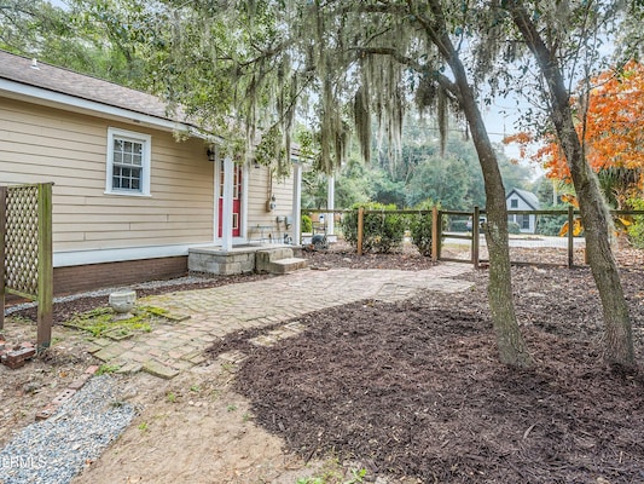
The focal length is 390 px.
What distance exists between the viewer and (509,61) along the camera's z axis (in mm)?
3301

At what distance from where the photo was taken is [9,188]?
13.8 ft

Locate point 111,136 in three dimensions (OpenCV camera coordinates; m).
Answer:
(-3.47, -1.75, 6.69)

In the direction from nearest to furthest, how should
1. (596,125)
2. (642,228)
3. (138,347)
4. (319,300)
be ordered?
(138,347) < (319,300) < (596,125) < (642,228)

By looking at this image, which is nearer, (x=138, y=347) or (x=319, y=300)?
(x=138, y=347)

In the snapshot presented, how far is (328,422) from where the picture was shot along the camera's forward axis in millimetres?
2283

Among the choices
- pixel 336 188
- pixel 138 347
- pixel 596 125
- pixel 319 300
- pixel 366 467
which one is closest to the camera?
pixel 366 467

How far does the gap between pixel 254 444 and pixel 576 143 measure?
2890 mm

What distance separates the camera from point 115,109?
6310 mm

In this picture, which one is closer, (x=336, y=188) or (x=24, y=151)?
(x=24, y=151)

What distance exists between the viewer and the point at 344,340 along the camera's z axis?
360 cm

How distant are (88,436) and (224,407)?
812 millimetres

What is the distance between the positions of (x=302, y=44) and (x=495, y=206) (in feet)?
7.17

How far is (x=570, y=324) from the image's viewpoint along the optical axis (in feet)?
12.7

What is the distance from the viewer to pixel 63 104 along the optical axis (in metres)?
5.82

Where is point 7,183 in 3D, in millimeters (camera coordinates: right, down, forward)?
(-4295, -804, 5611)

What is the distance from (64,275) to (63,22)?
32.8 ft

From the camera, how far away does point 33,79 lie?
18.8 feet

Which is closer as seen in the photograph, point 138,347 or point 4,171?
point 138,347

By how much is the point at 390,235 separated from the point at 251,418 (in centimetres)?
812

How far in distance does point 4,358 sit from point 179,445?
2292mm

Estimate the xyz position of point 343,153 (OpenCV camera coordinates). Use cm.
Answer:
(27, -109, 480)

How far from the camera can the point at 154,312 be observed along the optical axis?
4666mm
